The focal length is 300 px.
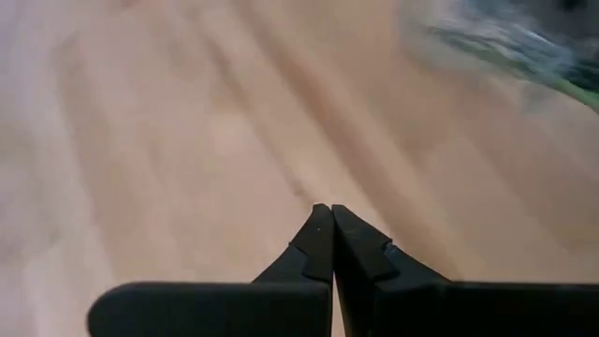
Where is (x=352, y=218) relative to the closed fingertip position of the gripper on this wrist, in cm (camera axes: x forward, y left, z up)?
(-1.8, -0.5, 0.5)

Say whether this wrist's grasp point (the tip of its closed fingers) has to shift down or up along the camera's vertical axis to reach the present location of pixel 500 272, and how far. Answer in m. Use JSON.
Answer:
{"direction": "down", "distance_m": 0.053}

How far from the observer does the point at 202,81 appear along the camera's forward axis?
322mm

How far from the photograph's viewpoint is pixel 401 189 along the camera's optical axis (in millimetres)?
244

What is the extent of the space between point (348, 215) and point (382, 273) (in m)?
0.034

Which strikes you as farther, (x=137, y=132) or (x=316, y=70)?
(x=137, y=132)

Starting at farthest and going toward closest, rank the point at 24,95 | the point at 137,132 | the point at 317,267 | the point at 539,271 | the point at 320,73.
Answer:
1. the point at 24,95
2. the point at 137,132
3. the point at 320,73
4. the point at 539,271
5. the point at 317,267

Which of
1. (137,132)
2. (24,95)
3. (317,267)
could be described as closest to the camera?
(317,267)

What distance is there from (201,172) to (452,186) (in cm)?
22.2

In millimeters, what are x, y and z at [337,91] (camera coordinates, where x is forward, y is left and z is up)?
(281, -33, 74)

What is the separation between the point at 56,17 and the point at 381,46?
0.443 m

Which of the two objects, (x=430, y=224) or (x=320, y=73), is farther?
(x=320, y=73)

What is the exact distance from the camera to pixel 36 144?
0.355 m

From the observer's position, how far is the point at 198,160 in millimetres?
297

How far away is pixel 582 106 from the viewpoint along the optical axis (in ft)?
0.752

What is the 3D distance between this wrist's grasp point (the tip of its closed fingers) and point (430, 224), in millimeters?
153

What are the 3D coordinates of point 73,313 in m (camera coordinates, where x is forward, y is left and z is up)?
(0.283, 0.216, -0.134)

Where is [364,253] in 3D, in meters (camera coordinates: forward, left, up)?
(0.070, -0.014, -0.019)

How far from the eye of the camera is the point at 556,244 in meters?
0.210

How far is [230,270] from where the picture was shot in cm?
26.0

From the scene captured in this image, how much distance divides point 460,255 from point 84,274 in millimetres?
337

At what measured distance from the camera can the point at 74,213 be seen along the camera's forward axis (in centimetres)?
31.5

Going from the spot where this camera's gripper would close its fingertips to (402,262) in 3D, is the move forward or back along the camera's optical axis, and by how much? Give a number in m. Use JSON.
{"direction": "back", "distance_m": 0.045}

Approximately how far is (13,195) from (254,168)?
29.2 centimetres

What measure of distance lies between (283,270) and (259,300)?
2.9 cm

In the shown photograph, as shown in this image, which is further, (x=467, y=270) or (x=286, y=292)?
(x=467, y=270)

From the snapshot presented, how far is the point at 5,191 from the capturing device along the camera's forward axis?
34.6 cm
